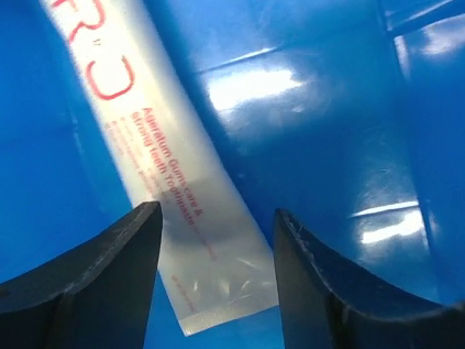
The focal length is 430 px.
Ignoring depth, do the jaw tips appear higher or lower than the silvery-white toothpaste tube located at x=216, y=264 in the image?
higher
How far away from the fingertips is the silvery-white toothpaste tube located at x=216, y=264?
1.8 centimeters
